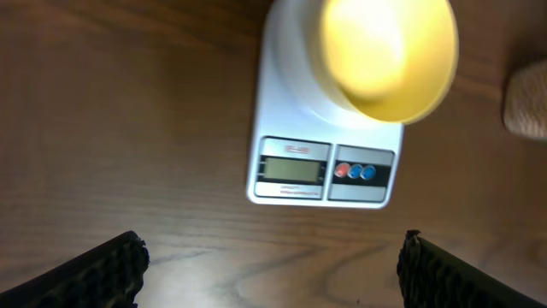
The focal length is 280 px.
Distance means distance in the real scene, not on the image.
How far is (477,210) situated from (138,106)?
0.41 meters

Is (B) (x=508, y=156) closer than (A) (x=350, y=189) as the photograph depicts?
No

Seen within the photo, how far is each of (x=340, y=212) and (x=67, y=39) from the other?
285mm

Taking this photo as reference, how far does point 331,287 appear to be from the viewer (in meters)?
0.29

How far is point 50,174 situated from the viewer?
213 millimetres

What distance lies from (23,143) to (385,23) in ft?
1.01

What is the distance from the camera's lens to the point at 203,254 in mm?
252

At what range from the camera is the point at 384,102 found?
0.24 m

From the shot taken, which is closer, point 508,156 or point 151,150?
point 151,150

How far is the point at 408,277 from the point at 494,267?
0.39 metres

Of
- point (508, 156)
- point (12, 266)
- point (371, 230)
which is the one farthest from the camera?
point (508, 156)

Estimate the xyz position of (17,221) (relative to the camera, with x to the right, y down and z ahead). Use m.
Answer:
(-0.196, 0.051, 0.209)

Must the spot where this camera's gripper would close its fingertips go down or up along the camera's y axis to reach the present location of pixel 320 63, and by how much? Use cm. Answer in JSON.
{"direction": "up", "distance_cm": 9.7}

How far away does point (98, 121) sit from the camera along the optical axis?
0.22 m

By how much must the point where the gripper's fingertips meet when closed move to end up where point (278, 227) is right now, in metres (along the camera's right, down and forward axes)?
(0.003, 0.038, 0.178)

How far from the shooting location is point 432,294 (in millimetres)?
82

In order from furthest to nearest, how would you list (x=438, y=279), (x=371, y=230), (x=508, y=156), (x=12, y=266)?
(x=508, y=156)
(x=371, y=230)
(x=12, y=266)
(x=438, y=279)

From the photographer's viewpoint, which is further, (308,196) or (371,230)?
(371,230)

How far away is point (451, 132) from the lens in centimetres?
33.2

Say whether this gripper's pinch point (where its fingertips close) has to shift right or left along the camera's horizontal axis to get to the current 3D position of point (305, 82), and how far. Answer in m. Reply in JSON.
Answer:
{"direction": "right", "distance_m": 0.025}

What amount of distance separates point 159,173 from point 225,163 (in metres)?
0.06

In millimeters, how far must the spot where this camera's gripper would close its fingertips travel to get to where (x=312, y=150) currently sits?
168

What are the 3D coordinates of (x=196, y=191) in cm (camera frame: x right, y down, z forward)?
(-7.1, 3.3, 24.7)

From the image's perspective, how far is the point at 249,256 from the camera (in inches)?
10.46

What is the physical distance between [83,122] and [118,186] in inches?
2.23

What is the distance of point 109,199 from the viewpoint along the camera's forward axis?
0.23 m

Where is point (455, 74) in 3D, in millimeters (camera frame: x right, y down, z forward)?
(213, -96, 328)
